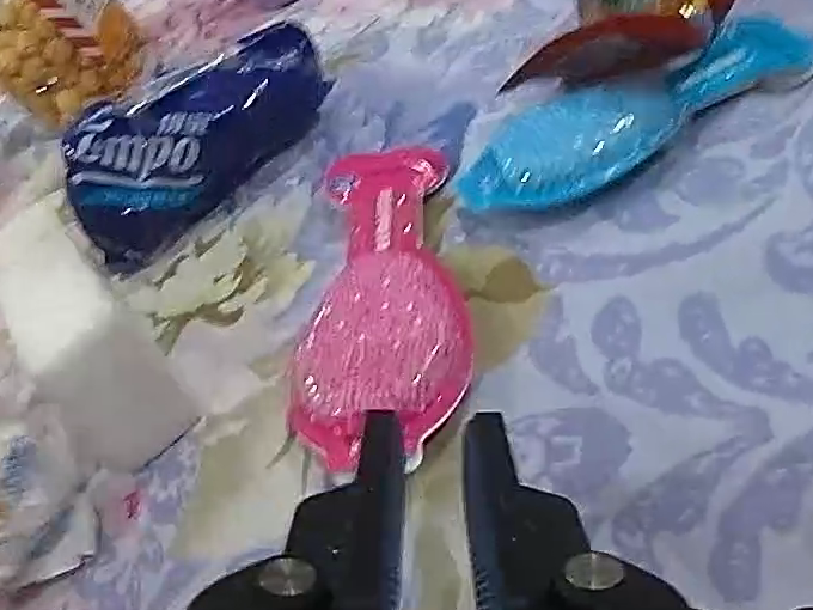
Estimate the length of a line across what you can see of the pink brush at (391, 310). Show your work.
Physical size ≈ 3.7 cm
Edge pixels: (319, 304), (472, 318)
Size in the image = √((472 - 319)² + (318 - 304)²) = 154 px
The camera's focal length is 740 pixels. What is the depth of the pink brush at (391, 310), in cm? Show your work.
Distance = focal length × physical size / size in the image = 740 × 3.7 / 154 = 17.8 cm
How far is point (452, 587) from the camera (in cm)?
13.3
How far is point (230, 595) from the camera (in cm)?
7.4
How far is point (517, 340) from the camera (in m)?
0.165
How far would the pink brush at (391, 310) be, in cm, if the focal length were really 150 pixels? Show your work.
Distance = focal length × physical size / size in the image = 150 × 3.7 / 154 = 3.6 cm
